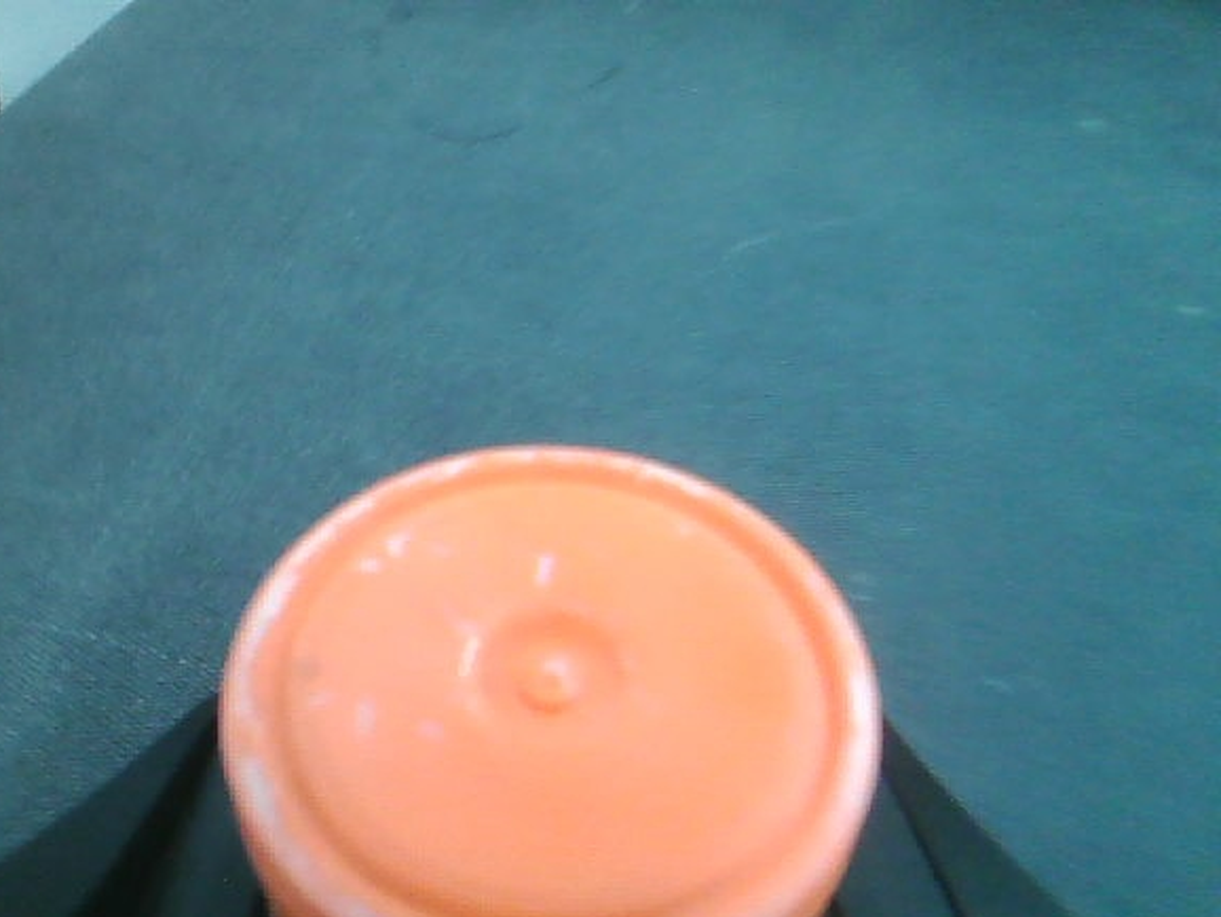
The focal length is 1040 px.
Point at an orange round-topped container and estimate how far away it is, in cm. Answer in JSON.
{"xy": [552, 702], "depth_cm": 7.6}
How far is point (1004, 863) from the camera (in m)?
0.08
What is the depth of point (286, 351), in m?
0.36
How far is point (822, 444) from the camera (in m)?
0.33
